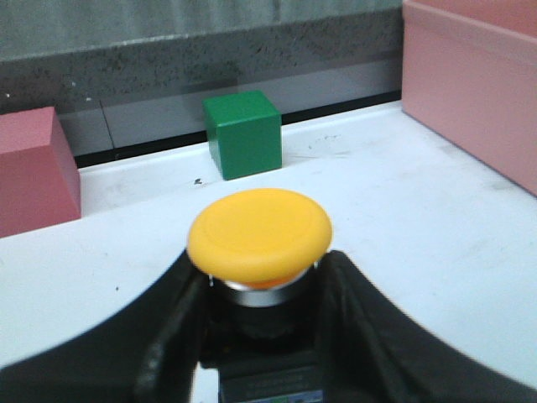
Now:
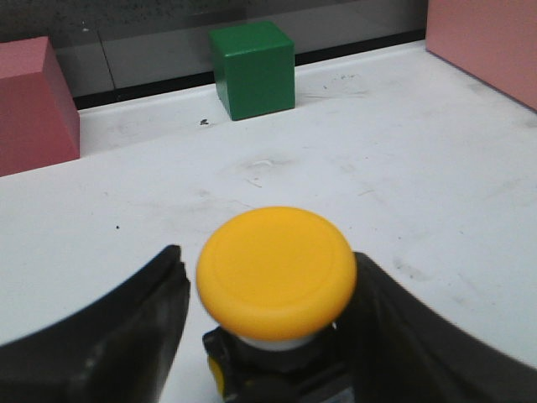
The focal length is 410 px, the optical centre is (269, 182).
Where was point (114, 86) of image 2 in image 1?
[113, 146]
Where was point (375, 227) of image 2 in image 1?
hidden
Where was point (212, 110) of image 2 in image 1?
[205, 169]
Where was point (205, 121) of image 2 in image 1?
[198, 180]
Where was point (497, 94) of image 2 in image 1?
[467, 156]
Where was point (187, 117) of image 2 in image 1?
[182, 176]
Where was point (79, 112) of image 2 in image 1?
[79, 171]
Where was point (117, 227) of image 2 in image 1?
[117, 288]
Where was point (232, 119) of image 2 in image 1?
[224, 179]
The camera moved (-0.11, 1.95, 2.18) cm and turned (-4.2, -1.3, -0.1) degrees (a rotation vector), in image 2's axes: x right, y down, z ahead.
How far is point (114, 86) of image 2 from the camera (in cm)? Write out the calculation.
In image 1: (113, 146)
Lens distortion: small
With the camera's turn undone = (113, 146) rotated by (4.2, 1.3, 0.1) degrees = (122, 116)
Parallax in y = 116 − 86 = 30 px
Pixels from centre = 116 − 182 = -66 px
Depth = (focal length × move down − pixels from centre × move ahead) / parallax = (410 × 1.95 − (-66) × 2.18) / 30 = (799.5 − (-143.88)) / 30 = 943.38 / 30 = 31.4 cm
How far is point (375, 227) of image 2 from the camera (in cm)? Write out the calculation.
In image 1: hidden, so can't triangulate
Estimated depth ≈ 20.6 cm
